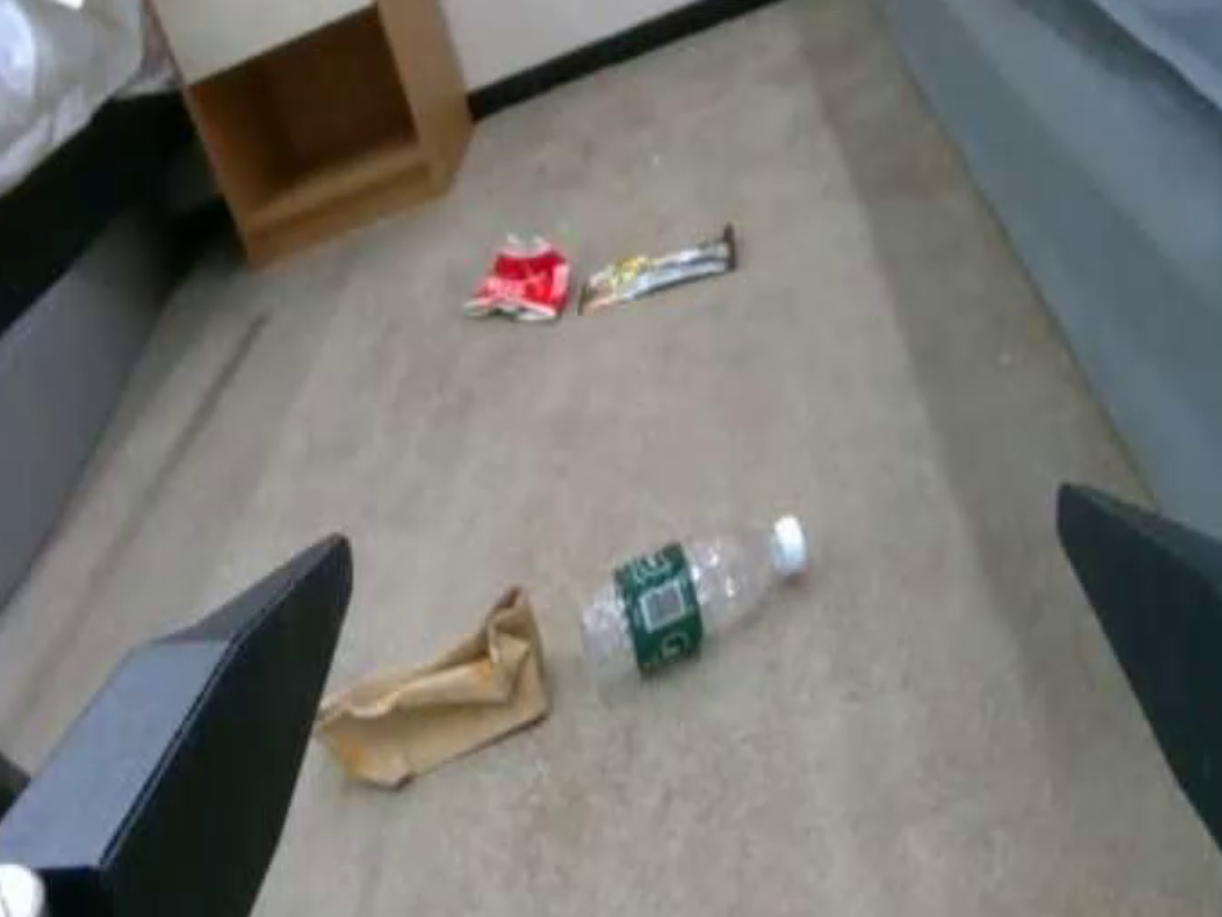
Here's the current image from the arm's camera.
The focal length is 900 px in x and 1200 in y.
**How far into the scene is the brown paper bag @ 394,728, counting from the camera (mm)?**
687 mm, roughly.

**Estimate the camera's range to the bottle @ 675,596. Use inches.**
Estimated at 25.9 in.

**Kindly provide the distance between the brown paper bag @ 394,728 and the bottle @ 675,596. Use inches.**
I get 9.1 in.

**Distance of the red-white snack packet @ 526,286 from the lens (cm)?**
Somewhere near 122.0 cm.

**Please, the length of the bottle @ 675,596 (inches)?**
It comes to about 7.0 in.

